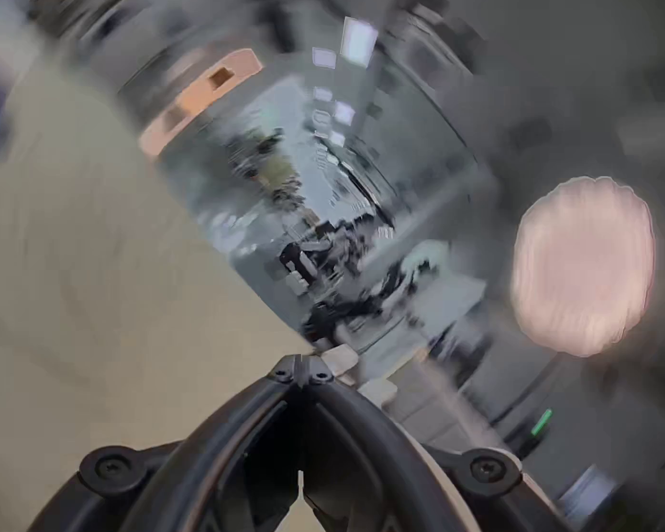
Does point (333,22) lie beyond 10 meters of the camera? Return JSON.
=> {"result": false}
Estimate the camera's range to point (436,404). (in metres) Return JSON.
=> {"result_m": 0.86}
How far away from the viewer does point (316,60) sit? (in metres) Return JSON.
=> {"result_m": 5.99}
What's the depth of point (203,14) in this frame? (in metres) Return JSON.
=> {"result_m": 4.65}
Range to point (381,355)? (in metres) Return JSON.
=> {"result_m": 3.25}
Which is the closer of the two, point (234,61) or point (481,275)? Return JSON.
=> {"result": "point (234,61)"}
